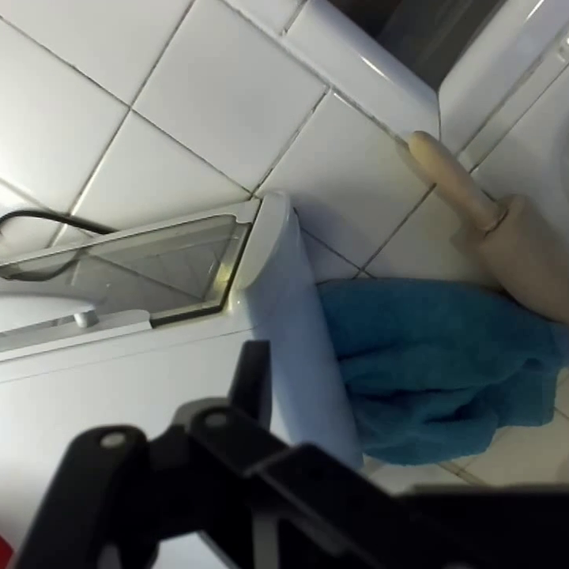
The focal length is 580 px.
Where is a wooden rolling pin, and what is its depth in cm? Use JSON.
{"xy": [537, 269], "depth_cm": 43.7}
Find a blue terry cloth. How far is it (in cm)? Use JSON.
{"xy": [453, 358], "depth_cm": 50.1}
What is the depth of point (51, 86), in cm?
43.6
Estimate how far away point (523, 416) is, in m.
0.54
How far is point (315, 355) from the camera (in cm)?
43.1
